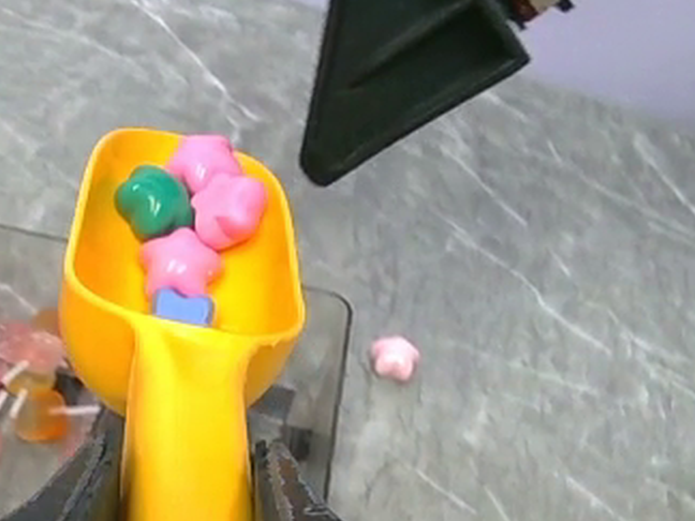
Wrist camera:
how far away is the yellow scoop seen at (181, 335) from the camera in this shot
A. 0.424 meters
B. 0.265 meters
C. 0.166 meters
C.

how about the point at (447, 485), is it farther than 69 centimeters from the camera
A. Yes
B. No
B.

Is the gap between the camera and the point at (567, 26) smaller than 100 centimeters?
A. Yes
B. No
A.

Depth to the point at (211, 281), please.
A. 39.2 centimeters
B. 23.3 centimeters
B.

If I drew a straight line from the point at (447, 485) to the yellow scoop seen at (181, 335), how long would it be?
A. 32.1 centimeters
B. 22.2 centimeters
B.

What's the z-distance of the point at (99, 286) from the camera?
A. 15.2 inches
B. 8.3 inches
B.

